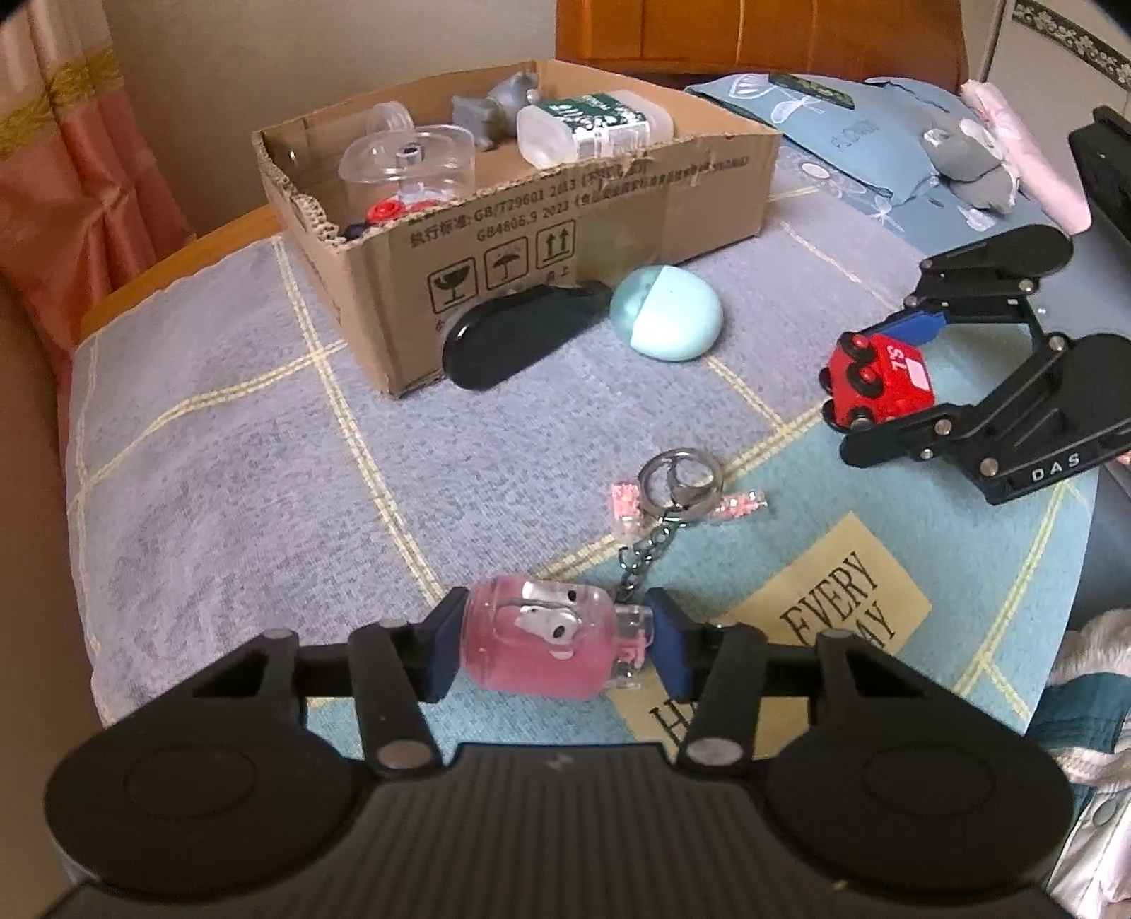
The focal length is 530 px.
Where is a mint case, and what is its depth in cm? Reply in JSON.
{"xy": [669, 322], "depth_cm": 21.8}
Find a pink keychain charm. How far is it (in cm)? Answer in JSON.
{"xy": [541, 640], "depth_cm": 13.3}
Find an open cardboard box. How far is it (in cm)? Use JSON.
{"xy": [601, 213], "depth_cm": 20.6}
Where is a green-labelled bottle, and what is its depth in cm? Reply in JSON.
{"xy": [591, 131], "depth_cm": 26.3}
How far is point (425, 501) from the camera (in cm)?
18.7
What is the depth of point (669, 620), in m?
0.119
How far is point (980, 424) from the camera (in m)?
0.143
